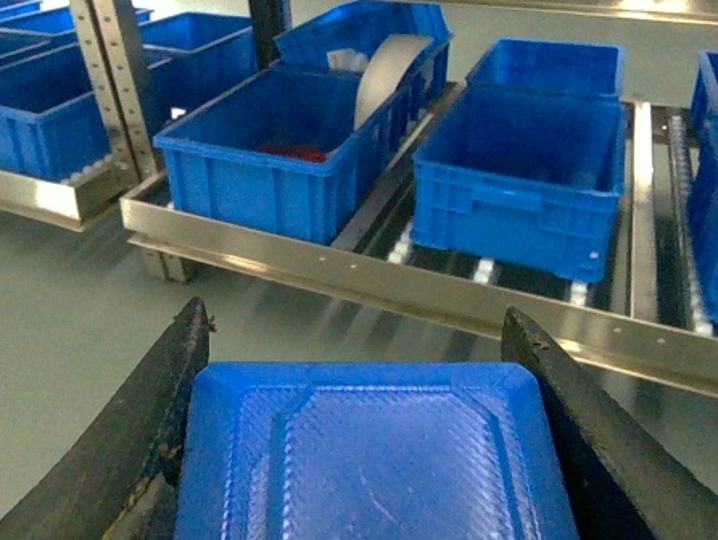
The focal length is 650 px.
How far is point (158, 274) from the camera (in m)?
1.604
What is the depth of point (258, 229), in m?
1.185
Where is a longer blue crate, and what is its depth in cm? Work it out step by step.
Location: (311, 455)
Edges: (184, 456), (556, 456)
Size in the image = 556 − 184 = 372 px
Actual size ≈ 3.8 cm
Depth = focal length × actual size ÷ size in the image = 650 × 3.8 ÷ 372 = 6.6 cm
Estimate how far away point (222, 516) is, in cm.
7.4
